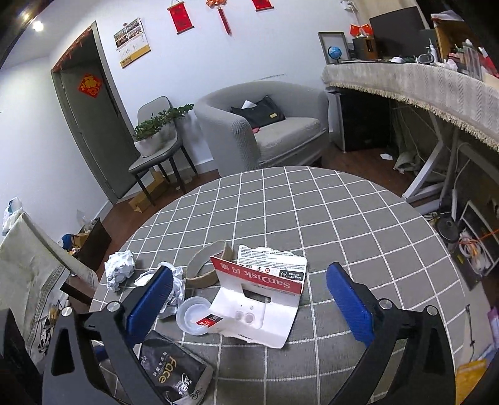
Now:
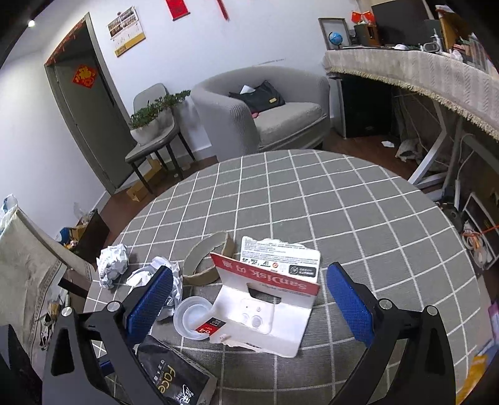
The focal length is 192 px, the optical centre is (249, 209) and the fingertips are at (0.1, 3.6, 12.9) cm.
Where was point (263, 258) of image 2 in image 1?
[257, 264]
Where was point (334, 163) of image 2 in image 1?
[326, 178]
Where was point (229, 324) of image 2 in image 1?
[225, 319]
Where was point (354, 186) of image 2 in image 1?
[343, 200]
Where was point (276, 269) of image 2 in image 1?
[268, 273]
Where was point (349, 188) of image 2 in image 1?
[337, 201]
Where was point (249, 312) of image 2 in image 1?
[243, 310]
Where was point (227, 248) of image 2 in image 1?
[226, 255]
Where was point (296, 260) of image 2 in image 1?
[286, 265]
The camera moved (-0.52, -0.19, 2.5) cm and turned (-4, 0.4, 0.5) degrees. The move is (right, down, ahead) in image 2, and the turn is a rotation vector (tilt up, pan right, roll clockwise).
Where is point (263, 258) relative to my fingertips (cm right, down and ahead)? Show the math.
In image 1: (257, 264)
Lens distortion: small
Without the rotation = (257, 264) rotated by (4, -0.4, -0.5) degrees = (256, 250)
Shift in y = 250 − 258 = -8 px, too small to triangulate
Estimated depth ≈ 16.3 cm
Right of the camera = (x − centre x) × depth ÷ focal length = (263 − 249) × 16.3 ÷ 192 = 1.2 cm
Down from the camera = (y − centre y) × depth ÷ focal length = (258 − 209) × 16.3 ÷ 192 = 4.2 cm
From the fingertips = (right, down, depth) − fingertips = (1.2, 4.2, 16.3) − (0.1, 3.6, 12.9) = (1.1, 0.6, 3.4) cm
Between the fingers? no
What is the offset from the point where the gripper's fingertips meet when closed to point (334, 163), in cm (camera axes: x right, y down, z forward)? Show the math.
In image 1: (326, 178)
Lens distortion: too large to triangulate
Estimated depth ≈ 24.6 cm
Right of the camera ≈ 12.0 cm
Down from the camera ≈ -6.6 cm
From the fingertips = (right, down, depth) − fingertips = (12.0, -6.6, 24.6) − (0.1, 3.6, 12.9) = (11.9, -10.2, 11.7) cm
Between the fingers? no
